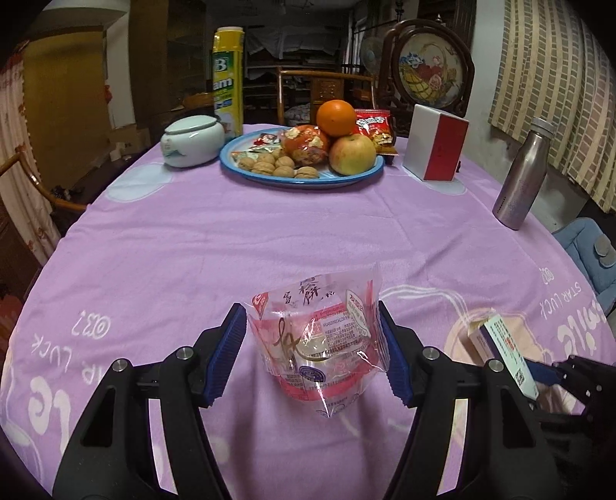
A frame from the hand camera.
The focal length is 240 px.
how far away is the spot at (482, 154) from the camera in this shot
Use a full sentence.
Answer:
The range from the camera to the spot at (482, 154) is 1.048 m.
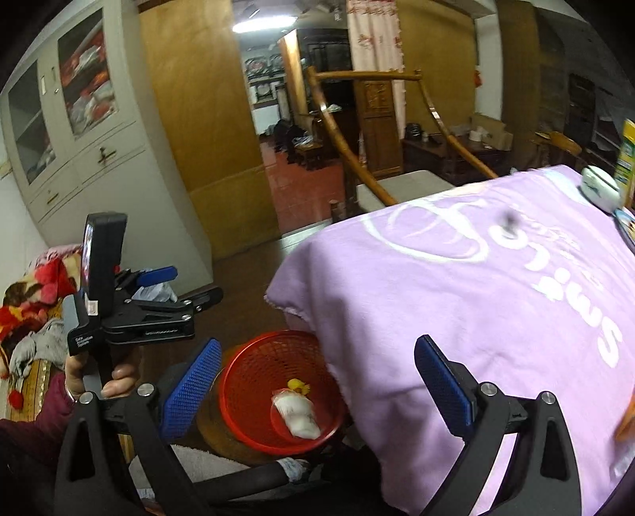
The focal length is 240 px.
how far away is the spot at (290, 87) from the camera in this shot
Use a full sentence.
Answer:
The range from the camera to the spot at (290, 87) is 2.617 m.
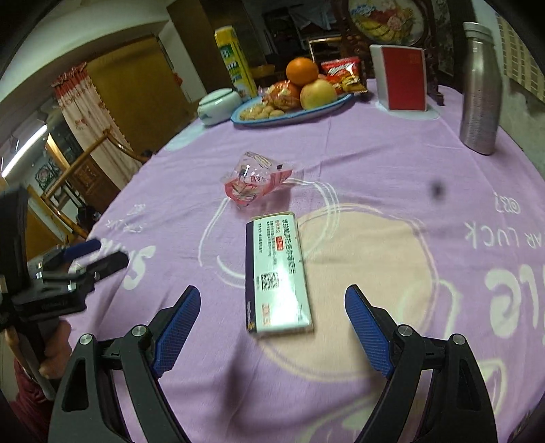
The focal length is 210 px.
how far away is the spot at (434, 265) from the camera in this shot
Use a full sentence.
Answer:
The range from the camera to the spot at (434, 265) is 0.120 m.
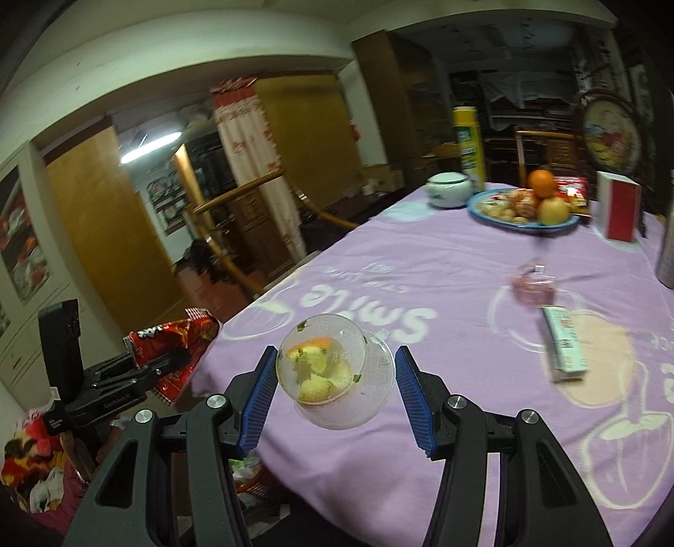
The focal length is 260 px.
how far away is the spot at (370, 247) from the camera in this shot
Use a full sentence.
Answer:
The range from the camera to the spot at (370, 247) is 0.522 m.
